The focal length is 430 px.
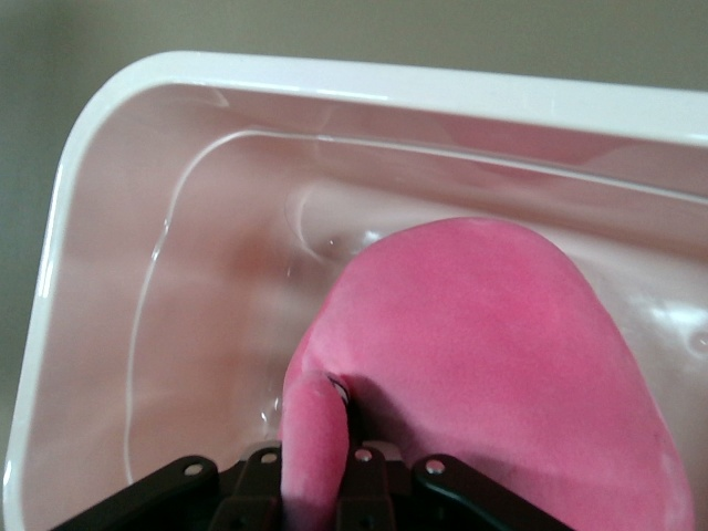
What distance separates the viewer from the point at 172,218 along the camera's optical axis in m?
0.207

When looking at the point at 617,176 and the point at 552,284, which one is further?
the point at 552,284

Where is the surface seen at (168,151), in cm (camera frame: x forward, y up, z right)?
(18.6, 5.1, -8.2)

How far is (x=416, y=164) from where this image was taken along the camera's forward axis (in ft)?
0.557

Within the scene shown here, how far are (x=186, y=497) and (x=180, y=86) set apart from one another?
0.124 m

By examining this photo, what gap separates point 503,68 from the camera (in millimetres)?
239

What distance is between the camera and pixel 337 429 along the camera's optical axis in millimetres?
110

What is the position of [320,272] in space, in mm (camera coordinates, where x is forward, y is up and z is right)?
(277, -3, -24)

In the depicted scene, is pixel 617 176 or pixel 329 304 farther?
pixel 329 304

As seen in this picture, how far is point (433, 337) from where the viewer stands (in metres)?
0.145

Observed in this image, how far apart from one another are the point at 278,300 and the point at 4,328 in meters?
0.310

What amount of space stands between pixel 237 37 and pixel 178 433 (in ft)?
0.877

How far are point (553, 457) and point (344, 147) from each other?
13.3 cm

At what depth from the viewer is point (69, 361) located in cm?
18.2

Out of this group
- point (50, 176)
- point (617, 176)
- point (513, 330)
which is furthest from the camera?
point (50, 176)

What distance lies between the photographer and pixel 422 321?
0.148 meters

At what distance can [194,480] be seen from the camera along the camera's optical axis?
10.6cm
